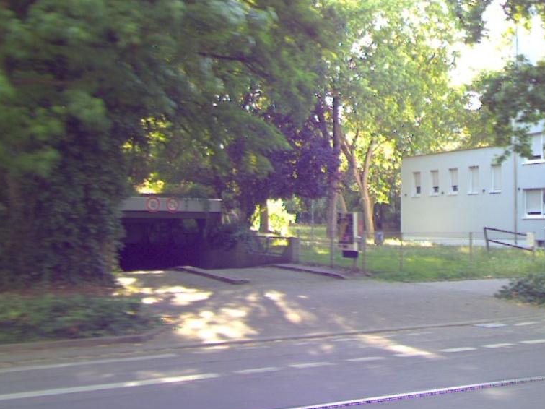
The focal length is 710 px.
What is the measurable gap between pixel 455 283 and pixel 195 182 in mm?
16214

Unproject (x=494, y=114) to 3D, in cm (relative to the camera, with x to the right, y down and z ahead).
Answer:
(479, -187, 1496)

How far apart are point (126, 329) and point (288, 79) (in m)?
11.0

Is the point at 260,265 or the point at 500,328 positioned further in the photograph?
the point at 260,265

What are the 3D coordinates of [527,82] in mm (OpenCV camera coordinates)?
(5651, -2609, 15272)

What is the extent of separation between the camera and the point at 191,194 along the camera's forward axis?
29957mm

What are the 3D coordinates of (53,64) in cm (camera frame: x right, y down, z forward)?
(-444, -276, 1518)

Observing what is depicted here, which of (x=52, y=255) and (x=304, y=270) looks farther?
(x=304, y=270)

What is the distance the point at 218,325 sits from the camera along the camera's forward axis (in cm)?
1100

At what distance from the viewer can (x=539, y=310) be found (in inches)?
496

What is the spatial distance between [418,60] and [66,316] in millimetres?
40358

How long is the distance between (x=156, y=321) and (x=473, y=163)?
32.7 metres

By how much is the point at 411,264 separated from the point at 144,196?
13.0 metres

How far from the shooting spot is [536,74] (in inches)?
573

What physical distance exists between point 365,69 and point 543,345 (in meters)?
32.7

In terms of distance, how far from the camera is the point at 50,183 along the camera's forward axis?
49.7 ft

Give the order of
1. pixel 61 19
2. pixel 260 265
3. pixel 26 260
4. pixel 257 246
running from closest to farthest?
pixel 61 19
pixel 26 260
pixel 260 265
pixel 257 246

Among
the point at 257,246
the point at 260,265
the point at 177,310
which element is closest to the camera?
the point at 177,310

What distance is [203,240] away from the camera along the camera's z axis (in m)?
30.8

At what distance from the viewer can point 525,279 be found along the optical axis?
14.0 m

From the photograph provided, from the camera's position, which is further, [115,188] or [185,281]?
[185,281]

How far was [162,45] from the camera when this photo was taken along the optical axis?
9.19 m

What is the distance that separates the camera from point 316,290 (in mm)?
14853
